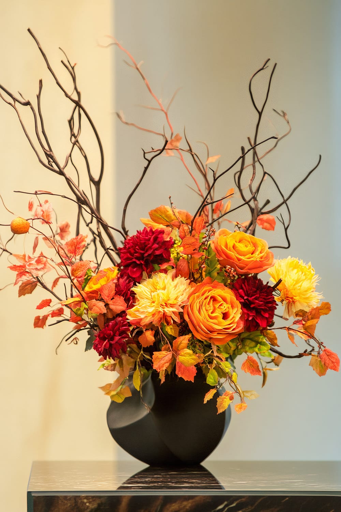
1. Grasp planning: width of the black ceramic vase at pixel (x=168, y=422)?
0.22 m.
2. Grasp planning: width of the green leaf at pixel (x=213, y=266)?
0.03 m.
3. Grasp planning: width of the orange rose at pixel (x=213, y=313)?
0.11 m.
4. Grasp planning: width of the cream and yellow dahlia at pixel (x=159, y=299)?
0.12 m.
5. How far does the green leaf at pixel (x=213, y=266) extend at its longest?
0.07 m.
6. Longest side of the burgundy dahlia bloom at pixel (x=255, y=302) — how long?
0.09 m.
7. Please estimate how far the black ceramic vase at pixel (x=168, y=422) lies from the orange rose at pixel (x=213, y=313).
0.23 m.
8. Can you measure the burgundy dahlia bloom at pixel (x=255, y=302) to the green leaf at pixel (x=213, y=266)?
0.11 m.
